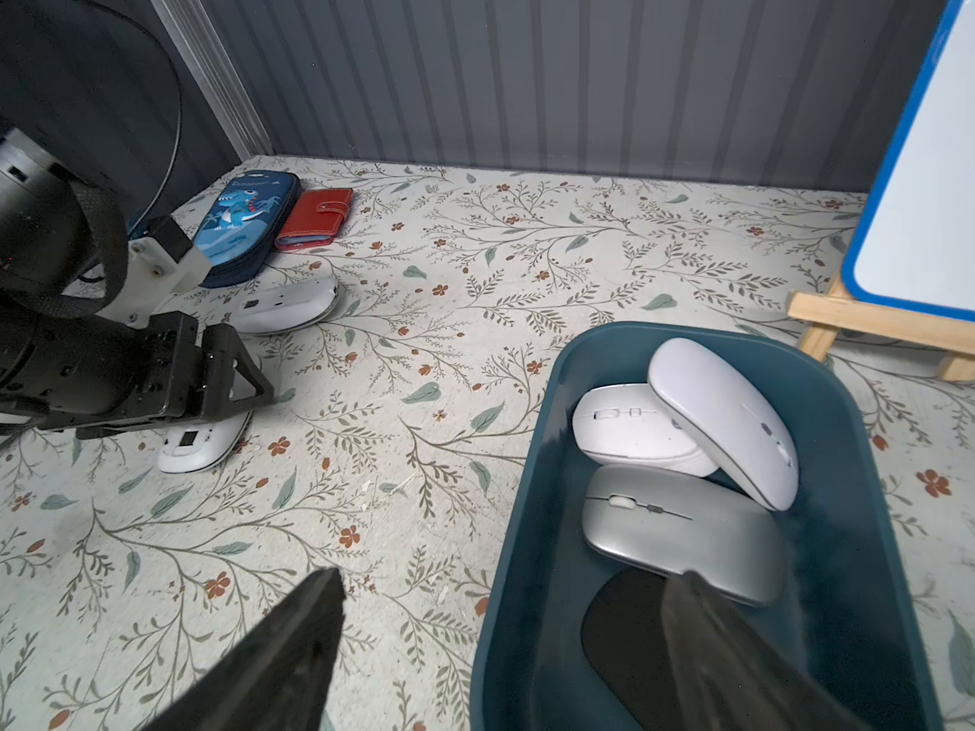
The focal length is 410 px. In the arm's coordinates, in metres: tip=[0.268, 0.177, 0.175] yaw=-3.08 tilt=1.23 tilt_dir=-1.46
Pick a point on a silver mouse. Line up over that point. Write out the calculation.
Silver mouse: at (682, 532)
Where the gripper would land: (549, 694)
Error right in the image ~ 0.079 m
Error up in the image ~ 0.064 m
Image right, in the arm's axes = (cos(yaw), sin(yaw)) = (cos(-3.08), sin(-3.08)) = (-0.998, -0.062)
Image up, in the arm's axes = (-sin(yaw), cos(yaw)) = (0.062, -0.998)
Move = error right * image right + error up * image up = 0.079 * (-0.998, -0.062) + 0.064 * (0.062, -0.998) = (-0.075, -0.069) m
Goal = tip + move = (0.268, 0.177) + (-0.075, -0.069) = (0.193, 0.108) m
Distance to move = sqrt((-0.075)**2 + (-0.069)**2) = 0.102 m
Lined up already (within 0.02 m)? 0.102 >= 0.02, so no
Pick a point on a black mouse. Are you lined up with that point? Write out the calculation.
Black mouse: at (624, 633)
Where the gripper would land: (549, 694)
Error right in the image ~ 0.041 m
Error up in the image ~ 0.022 m
Image right, in the arm's axes = (cos(yaw), sin(yaw)) = (cos(-3.08), sin(-3.08)) = (-0.998, -0.062)
Image up, in the arm's axes = (-sin(yaw), cos(yaw)) = (0.062, -0.998)
Move = error right * image right + error up * image up = 0.041 * (-0.998, -0.062) + 0.022 * (0.062, -0.998) = (-0.040, -0.024) m
Goal = tip + move = (0.268, 0.177) + (-0.040, -0.024) = (0.228, 0.153) m
Distance to move = sqrt((-0.040)**2 + (-0.024)**2) = 0.047 m
Lined up (within 0.02 m)? 0.047 >= 0.02, so no
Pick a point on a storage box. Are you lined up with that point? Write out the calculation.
Storage box: at (687, 333)
Where the gripper would land: (549, 694)
Error right in the image ~ 0.104 m
Error up in the image ~ 0.169 m
Image right, in the arm's axes = (cos(yaw), sin(yaw)) = (cos(-3.08), sin(-3.08)) = (-0.998, -0.062)
Image up, in the arm's axes = (-sin(yaw), cos(yaw)) = (0.062, -0.998)
Move = error right * image right + error up * image up = 0.104 * (-0.998, -0.062) + 0.169 * (0.062, -0.998) = (-0.093, -0.175) m
Goal = tip + move = (0.268, 0.177) + (-0.093, -0.175) = (0.175, 0.002) m
Distance to move = sqrt((-0.093)**2 + (-0.175)**2) = 0.198 m
Lined up (within 0.02 m)? 0.198 >= 0.02, so no
